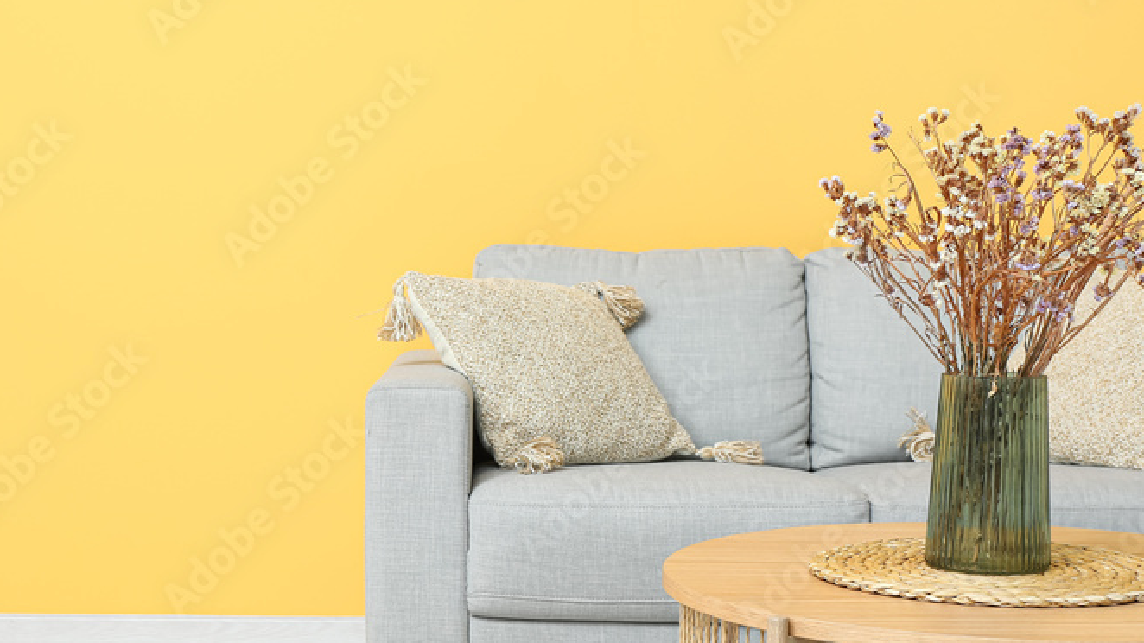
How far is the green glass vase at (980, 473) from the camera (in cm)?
167.7
